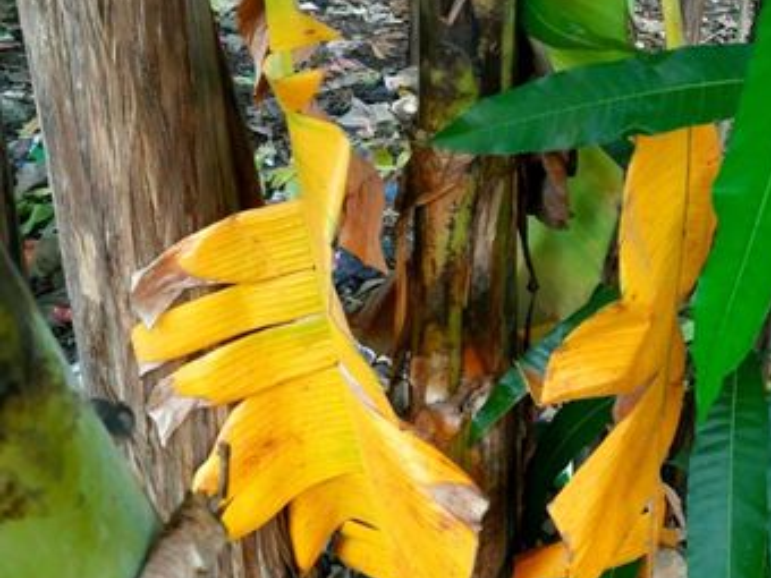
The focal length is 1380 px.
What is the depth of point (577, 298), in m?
1.667
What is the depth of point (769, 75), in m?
1.016
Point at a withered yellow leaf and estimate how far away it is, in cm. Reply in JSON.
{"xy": [311, 381], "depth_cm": 150.1}
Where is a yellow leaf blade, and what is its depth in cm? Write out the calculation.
Pixel: (230, 316)
Endpoints: (134, 347), (323, 284)
Apparent size = √((323 − 134)² + (347 − 284)²) = 199 px
Physical size ≈ 21.0 cm
Distance from the camera = focal length × physical size ÷ apparent size = 1380 × 21.0 ÷ 199 = 145.6 cm
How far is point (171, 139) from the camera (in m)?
1.476
